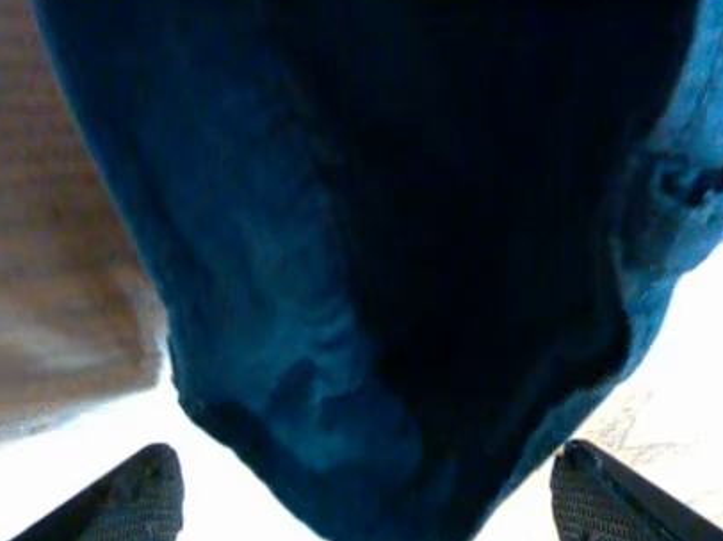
fingertips to the navy garment at (323, 136), full move in tool frame pls -> 0.7 centimeters left, 4.9 centimeters up, 2.7 centimeters forward.
